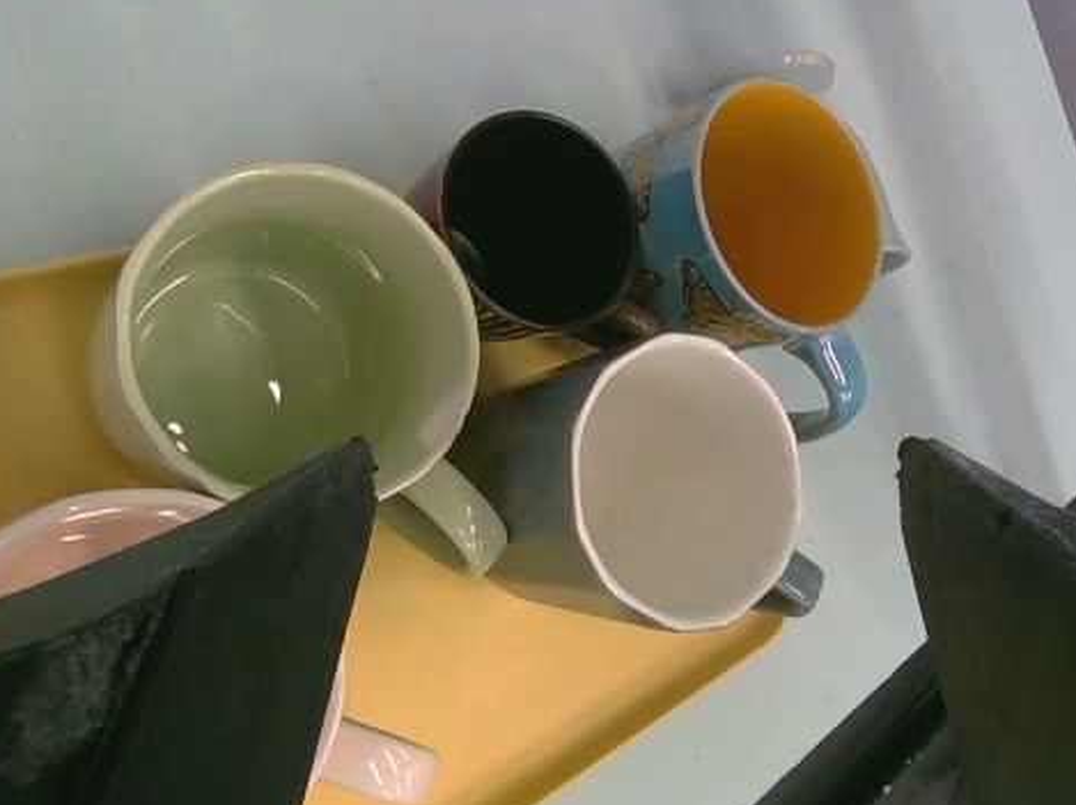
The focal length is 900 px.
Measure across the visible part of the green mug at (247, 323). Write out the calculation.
True size: about 8.6 cm
Opposite edges: (117, 285), (473, 390)
Apparent size = sqrt((473 - 117)^2 + (390 - 285)^2) = 371 px
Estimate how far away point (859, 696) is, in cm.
43.4
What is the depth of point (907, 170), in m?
0.525
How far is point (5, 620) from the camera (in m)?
0.078
